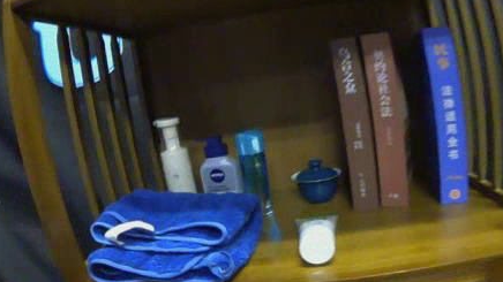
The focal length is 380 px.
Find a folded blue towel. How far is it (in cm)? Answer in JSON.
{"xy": [177, 237], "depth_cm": 38.4}
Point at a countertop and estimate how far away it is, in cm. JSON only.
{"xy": [413, 239], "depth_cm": 39.5}
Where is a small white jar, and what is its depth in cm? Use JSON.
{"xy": [316, 239], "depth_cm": 37.7}
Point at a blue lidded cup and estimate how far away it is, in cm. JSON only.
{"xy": [318, 181], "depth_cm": 54.9}
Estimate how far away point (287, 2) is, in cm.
54.9
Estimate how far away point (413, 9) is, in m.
0.569
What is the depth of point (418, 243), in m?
0.384
